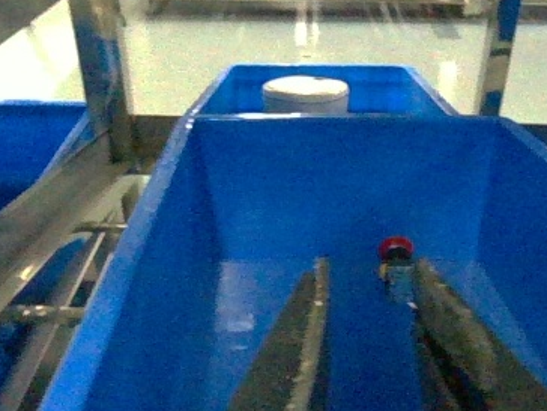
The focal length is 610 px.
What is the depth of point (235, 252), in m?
0.69
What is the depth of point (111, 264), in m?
0.35
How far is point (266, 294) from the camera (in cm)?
63.6
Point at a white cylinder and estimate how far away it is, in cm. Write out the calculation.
Position in the image: (292, 94)
Edge pixels: (263, 93), (347, 95)
Apparent size = √((347 − 263)² + (95 − 93)²) = 84 px
Physical size ≈ 13.5 cm
Depth = focal length × physical size / apparent size = 610 × 13.5 / 84 = 98.0 cm
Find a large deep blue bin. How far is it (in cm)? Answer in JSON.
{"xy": [478, 222], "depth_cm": 68.7}
